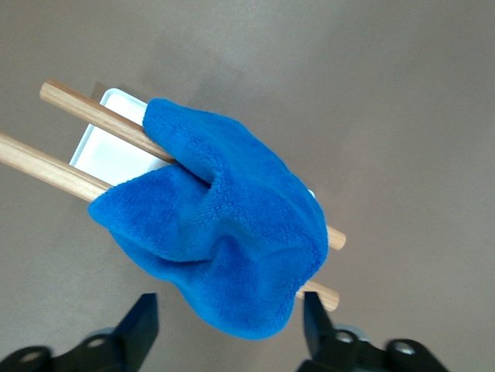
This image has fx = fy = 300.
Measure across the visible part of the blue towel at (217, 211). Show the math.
Physical span ≈ 11.3 cm
Endpoints: (162, 279), (269, 150)
Apparent span = sqrt((269 - 162)^2 + (279 - 150)^2) = 168 px
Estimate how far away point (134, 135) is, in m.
0.201
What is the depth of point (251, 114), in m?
0.319
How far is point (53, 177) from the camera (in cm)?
16.9
